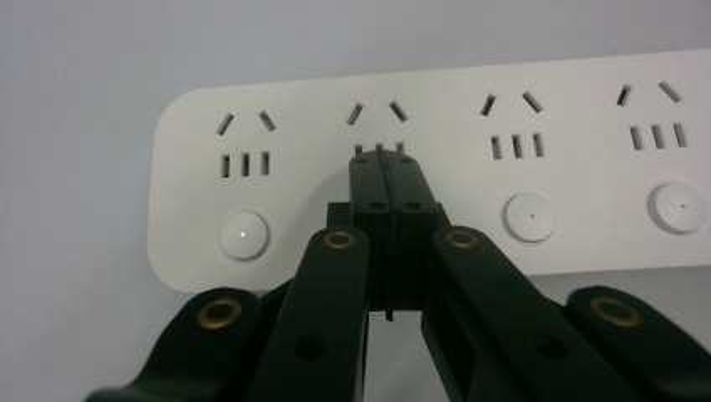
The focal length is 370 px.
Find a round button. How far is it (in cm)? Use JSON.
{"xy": [245, 233], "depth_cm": 10.8}
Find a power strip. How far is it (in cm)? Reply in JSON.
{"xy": [436, 168], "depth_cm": 11.1}
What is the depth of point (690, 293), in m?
0.126
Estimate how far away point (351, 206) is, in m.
0.083
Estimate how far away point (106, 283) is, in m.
0.138
